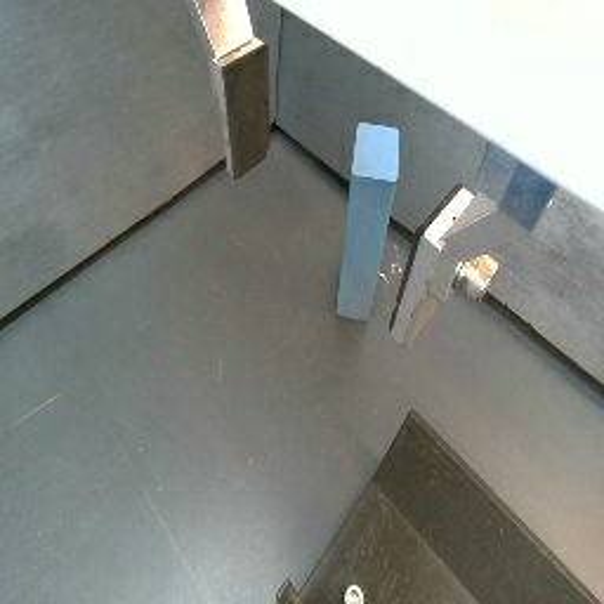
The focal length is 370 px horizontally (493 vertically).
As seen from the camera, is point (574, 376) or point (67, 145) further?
point (67, 145)

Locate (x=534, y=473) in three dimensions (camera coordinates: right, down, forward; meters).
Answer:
(0.151, 0.080, 0.231)

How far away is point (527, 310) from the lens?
0.271 meters

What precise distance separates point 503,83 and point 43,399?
292mm

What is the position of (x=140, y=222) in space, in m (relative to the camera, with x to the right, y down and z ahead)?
(-0.140, -0.055, 0.333)

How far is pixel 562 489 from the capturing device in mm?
227

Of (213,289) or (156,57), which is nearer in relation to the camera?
(213,289)

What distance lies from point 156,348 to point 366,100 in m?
0.244

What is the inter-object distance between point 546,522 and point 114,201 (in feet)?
1.172

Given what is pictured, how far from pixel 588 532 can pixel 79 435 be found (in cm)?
31.8

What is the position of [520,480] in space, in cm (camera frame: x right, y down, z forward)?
(14.1, 8.3, 23.0)

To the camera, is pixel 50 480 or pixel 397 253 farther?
pixel 397 253

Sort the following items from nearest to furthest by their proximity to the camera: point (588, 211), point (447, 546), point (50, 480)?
point (447, 546) → point (50, 480) → point (588, 211)

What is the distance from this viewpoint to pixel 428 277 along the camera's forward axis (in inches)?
4.21

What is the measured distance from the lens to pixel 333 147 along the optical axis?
1.170 ft

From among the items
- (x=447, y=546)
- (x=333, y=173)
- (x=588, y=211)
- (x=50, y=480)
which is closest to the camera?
(x=447, y=546)

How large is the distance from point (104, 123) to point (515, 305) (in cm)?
34.5

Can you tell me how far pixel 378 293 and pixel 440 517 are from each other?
0.445 feet

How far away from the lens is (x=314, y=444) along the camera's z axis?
0.786ft

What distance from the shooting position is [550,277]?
0.265 m

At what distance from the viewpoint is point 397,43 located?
0.076 meters

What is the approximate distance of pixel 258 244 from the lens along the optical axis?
1.057ft

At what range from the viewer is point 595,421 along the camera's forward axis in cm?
24.8
